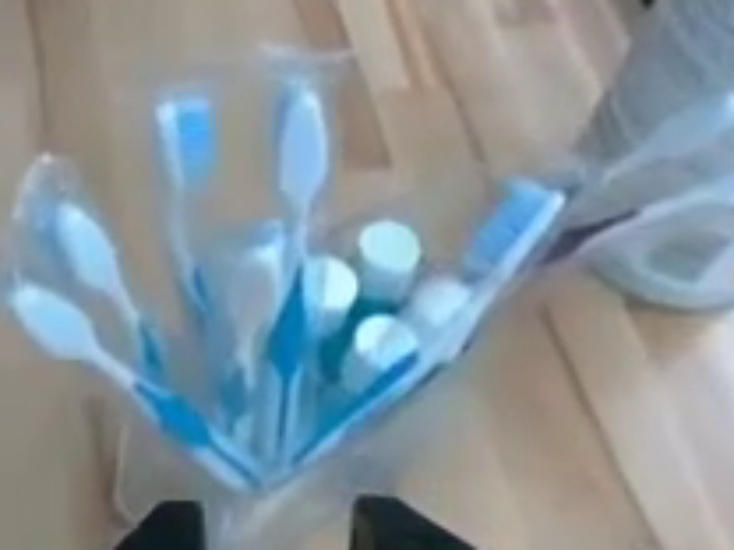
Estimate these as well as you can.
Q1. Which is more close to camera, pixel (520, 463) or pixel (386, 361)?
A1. Pixel (386, 361) is nearer.

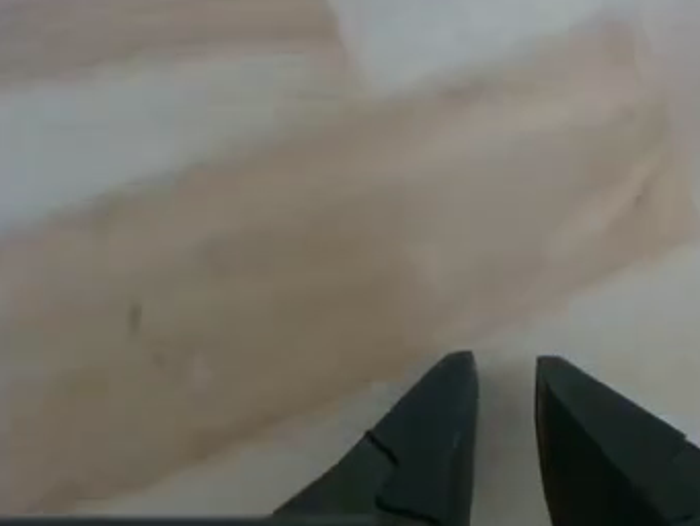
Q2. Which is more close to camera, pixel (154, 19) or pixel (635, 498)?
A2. Pixel (635, 498) is nearer.

